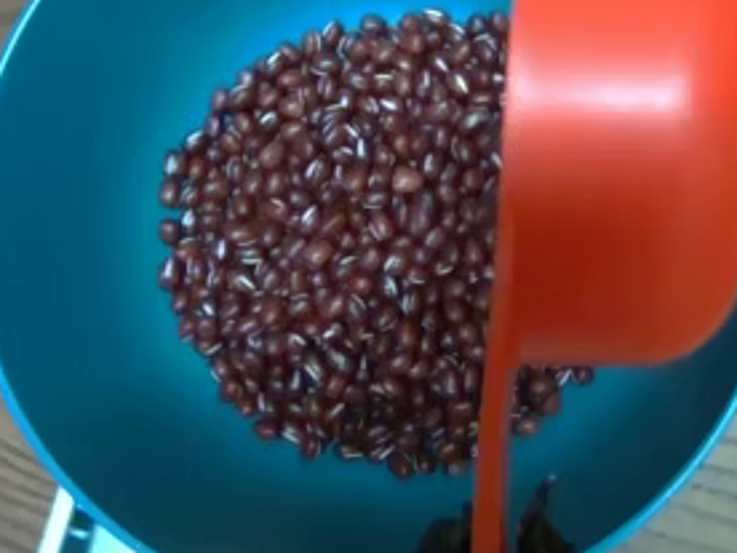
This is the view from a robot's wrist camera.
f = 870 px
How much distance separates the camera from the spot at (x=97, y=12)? approx. 8.0 inches
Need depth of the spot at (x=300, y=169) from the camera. approx. 9.1 inches
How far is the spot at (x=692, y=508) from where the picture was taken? approx. 10.1 inches
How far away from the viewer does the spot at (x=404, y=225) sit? approx. 8.8 inches
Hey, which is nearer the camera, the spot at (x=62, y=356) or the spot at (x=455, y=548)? the spot at (x=455, y=548)
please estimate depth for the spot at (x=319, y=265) approx. 8.9 inches
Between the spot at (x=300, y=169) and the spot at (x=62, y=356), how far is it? approx. 2.9 inches
